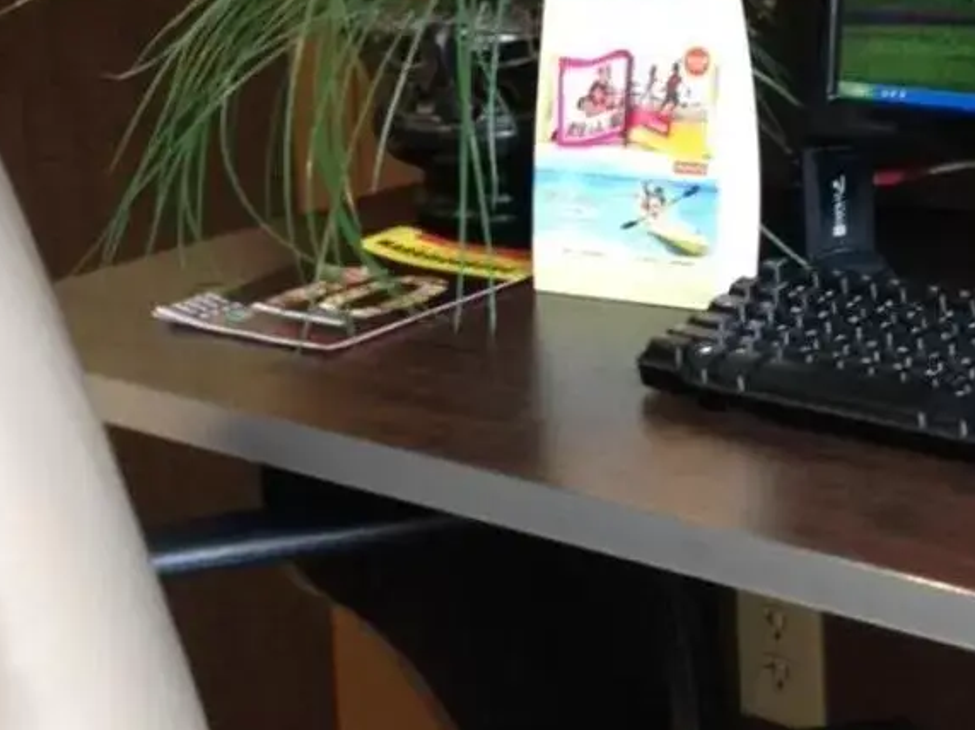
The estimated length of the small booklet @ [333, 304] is 0.2m.
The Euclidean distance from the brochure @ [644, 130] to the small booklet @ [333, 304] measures 0.2m.
